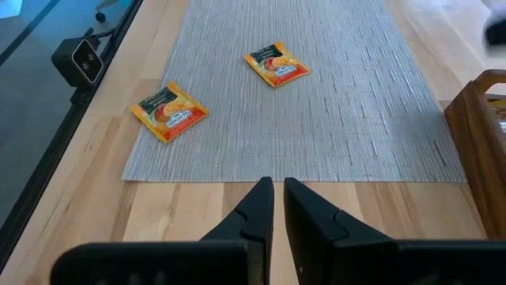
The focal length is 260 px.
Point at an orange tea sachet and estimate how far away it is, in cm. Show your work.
Pixel: (169, 111)
Opposite edges: (147, 126), (190, 96)
Apparent size = √((190 - 147)² + (126 - 96)²) = 52 px
Real size ≈ 6.4 cm
Depth = focal length × real size / apparent size = 260 × 6.4 / 52 = 32.0 cm
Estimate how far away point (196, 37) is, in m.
0.408
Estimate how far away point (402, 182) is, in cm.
25.9
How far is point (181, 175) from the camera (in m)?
0.265
